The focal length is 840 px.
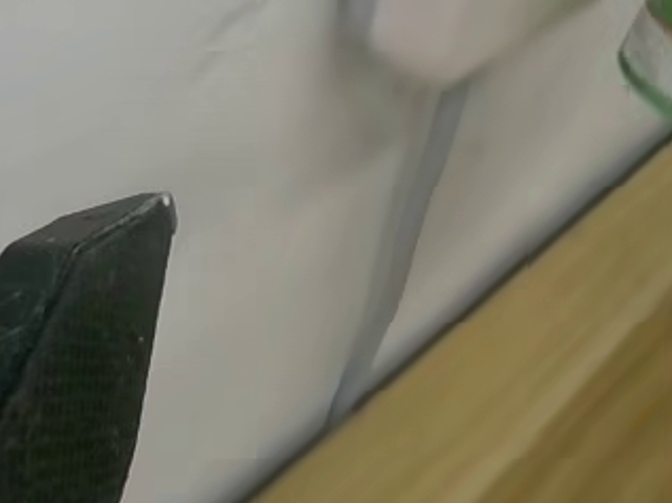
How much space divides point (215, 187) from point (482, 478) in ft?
0.589

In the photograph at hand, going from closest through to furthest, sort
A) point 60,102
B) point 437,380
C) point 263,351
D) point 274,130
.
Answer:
point 60,102 < point 274,130 < point 263,351 < point 437,380

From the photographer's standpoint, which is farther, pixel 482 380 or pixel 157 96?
pixel 482 380

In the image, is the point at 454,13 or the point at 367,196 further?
the point at 367,196

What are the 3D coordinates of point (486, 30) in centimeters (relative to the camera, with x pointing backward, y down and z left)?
(-17.1, -4.6, -3.2)

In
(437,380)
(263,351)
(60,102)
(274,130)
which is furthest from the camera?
(437,380)

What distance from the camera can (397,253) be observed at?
28.4 centimetres

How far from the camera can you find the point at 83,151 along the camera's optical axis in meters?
0.154

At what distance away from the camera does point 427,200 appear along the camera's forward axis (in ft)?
0.910

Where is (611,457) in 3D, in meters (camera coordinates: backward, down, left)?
(-0.324, 0.078, -0.105)

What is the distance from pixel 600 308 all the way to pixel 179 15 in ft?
0.901

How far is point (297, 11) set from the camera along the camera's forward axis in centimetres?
17.4

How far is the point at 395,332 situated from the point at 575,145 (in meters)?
0.120

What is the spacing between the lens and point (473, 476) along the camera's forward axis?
1.038 ft

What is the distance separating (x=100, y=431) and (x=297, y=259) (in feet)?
0.507

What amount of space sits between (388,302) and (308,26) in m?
0.142

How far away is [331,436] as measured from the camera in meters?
0.326

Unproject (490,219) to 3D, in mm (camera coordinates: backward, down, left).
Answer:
(-333, -13, -62)

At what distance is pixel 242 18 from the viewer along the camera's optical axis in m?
0.165

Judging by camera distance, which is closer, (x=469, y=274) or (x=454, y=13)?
(x=454, y=13)

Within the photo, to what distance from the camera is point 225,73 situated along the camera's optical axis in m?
0.170

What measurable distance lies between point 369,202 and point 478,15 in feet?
0.300

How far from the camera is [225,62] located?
0.554 ft
